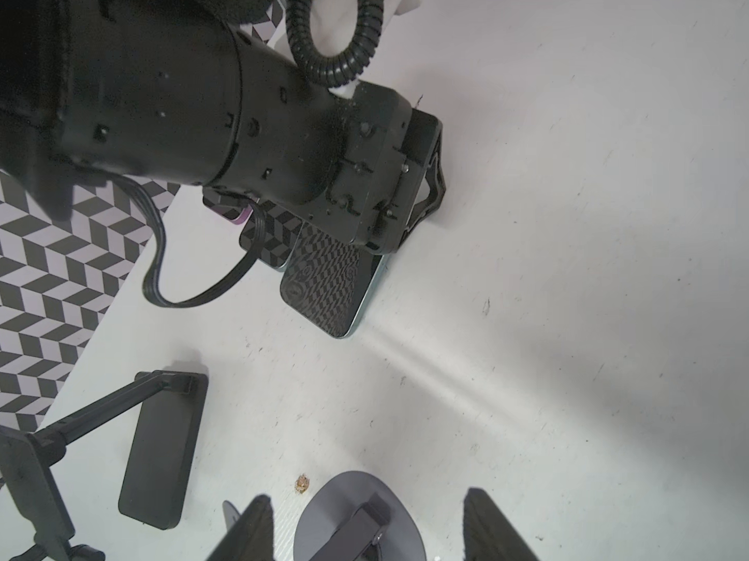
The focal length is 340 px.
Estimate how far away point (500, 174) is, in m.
0.232
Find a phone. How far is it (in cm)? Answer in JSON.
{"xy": [324, 288], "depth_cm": 25.7}
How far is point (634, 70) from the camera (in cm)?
21.3
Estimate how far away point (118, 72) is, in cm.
9.2
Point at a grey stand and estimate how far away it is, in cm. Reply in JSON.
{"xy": [399, 534], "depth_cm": 19.9}
